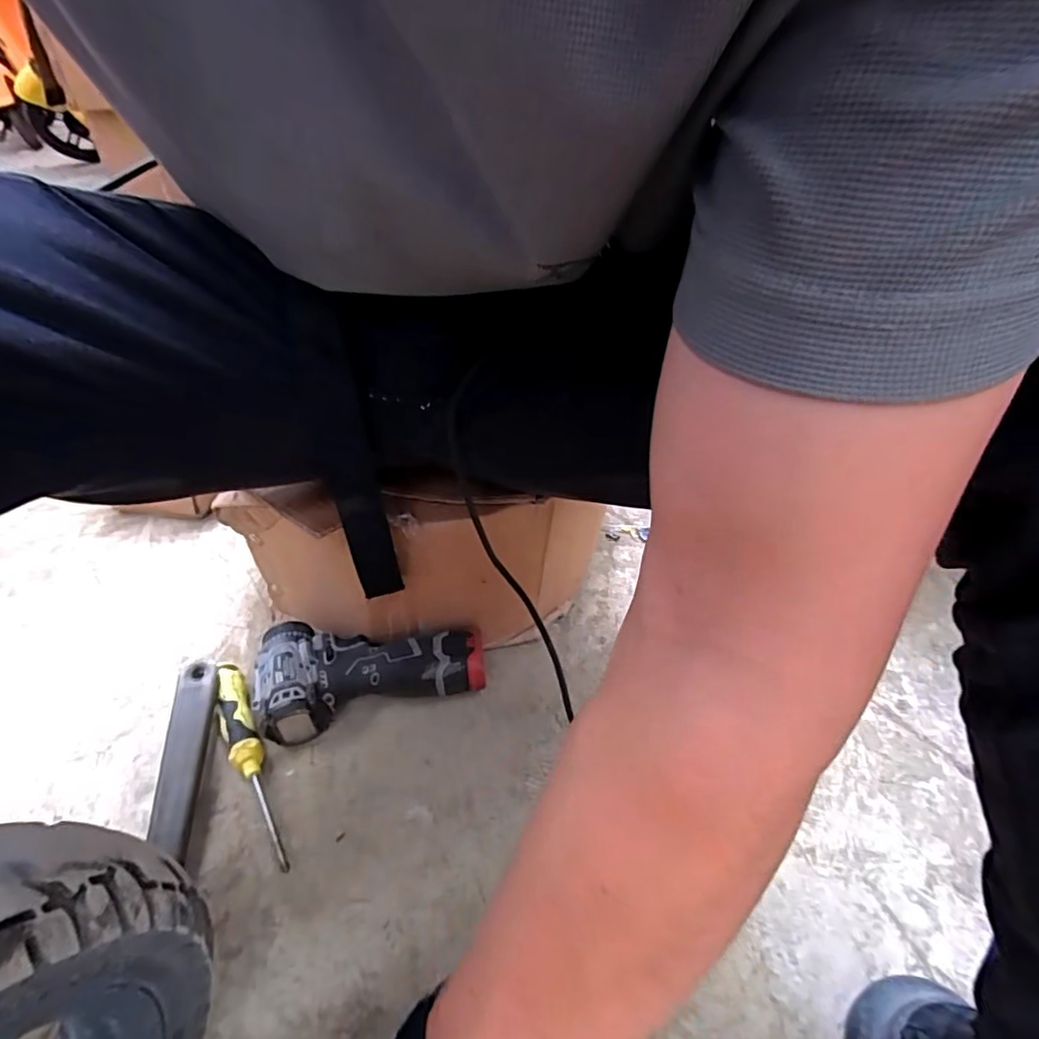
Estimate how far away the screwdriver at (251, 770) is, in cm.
46.9
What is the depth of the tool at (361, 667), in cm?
52.2
